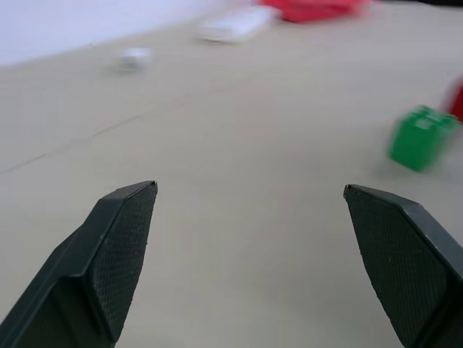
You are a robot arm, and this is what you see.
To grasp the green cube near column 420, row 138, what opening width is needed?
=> Approximately 0.041 metres.
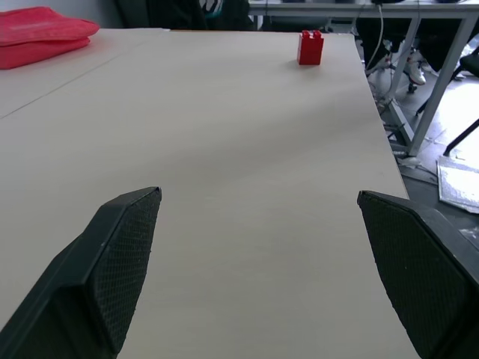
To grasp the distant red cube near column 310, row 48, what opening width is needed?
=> Approximately 0.036 metres.
